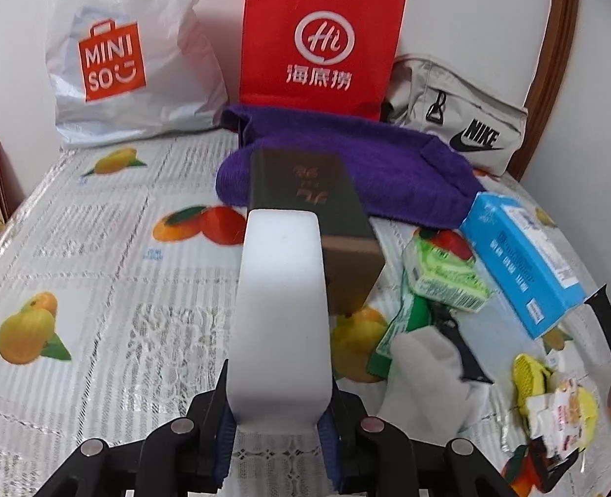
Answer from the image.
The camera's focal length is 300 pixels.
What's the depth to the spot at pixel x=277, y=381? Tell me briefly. Maybe 74 millimetres.
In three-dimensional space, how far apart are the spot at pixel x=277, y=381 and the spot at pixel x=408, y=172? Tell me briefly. The distance is about 393 millimetres.
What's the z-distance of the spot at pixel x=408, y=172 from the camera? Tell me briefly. Around 405 millimetres.
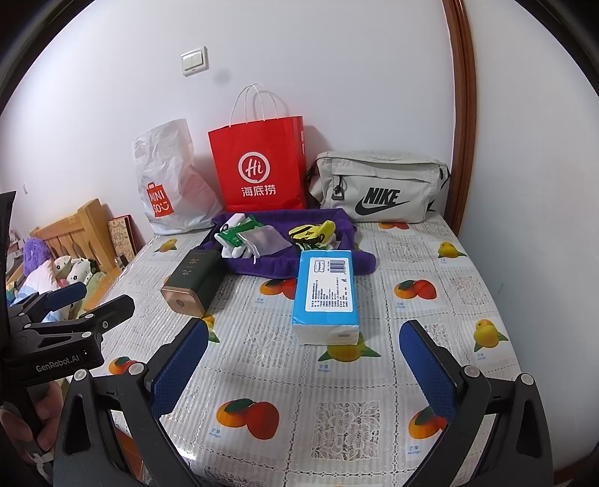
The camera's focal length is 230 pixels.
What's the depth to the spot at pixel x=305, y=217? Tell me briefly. Maybe 596 millimetres.
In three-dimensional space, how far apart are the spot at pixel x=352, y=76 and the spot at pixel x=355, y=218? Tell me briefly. The distance is about 415 millimetres.
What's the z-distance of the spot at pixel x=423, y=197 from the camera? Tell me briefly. Around 532 millimetres.
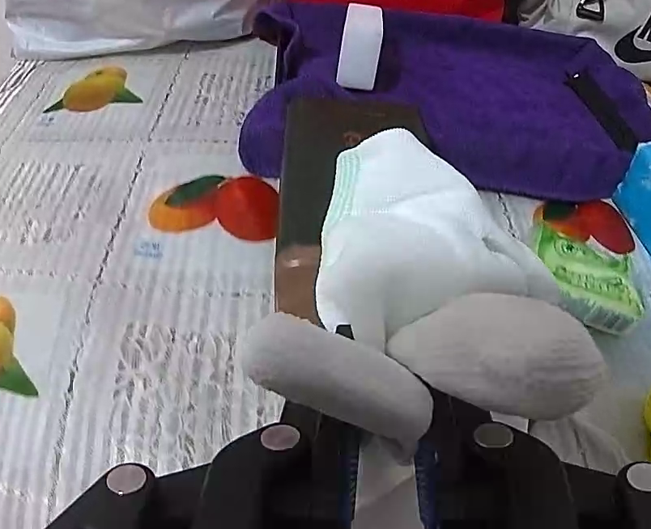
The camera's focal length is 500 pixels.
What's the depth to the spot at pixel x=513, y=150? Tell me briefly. Maybe 300 millimetres.
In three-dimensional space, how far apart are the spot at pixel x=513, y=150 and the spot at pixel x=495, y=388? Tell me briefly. The distance is about 247 millimetres.
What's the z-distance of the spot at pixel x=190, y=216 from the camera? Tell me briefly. Around 290 millimetres.
